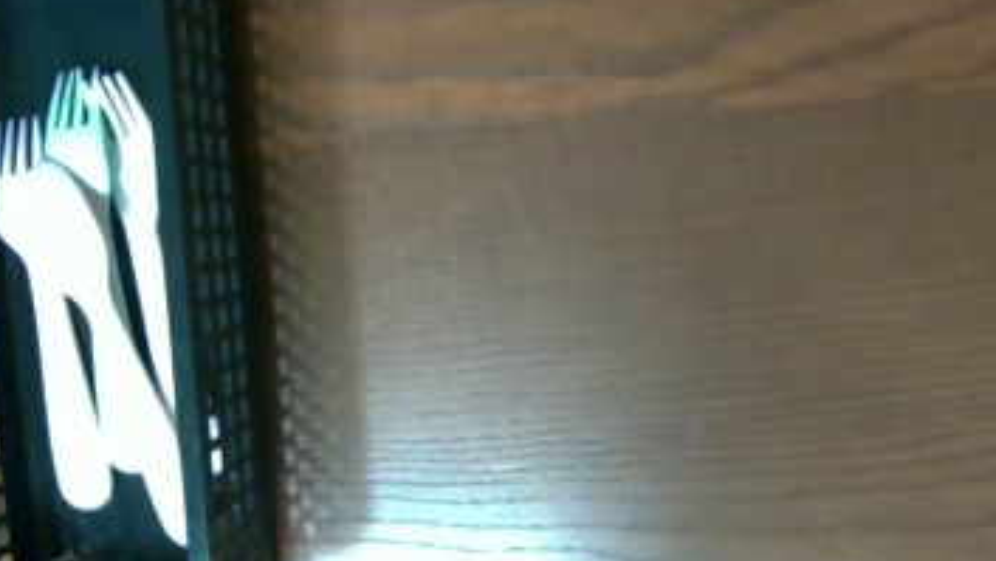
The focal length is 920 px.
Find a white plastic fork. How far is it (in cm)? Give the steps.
Pixel: (86, 483)
Opposite edges: (4, 121), (84, 508)
Span in pixels = √((84 - 4)² + (508 - 121)²) = 395 px
Real span ≈ 15.7 cm
Distance from the camera = focal length · real span / span in pixels = 920 · 15.7 / 395 = 36.6 cm
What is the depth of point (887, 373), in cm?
34.4
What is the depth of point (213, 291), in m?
0.32
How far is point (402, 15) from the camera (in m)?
0.35
